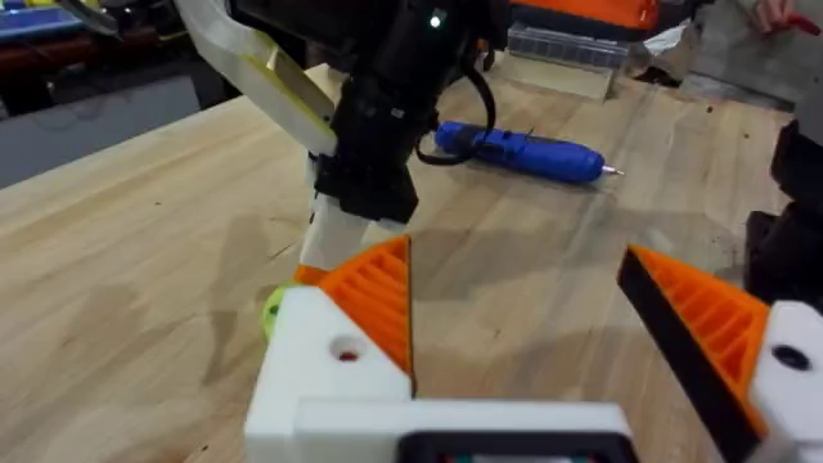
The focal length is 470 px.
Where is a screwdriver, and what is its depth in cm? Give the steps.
Position in the image: (556, 160)
Opposite edges: (437, 135), (622, 172)
Span in the image = √((622 - 437)² + (172 - 135)²) = 189 px
Physical span ≈ 23.6 cm
Depth = focal length × physical span / span in the image = 470 × 23.6 / 189 = 58.7 cm
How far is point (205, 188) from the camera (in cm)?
52.8
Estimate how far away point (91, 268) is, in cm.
41.7
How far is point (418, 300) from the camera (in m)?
0.404
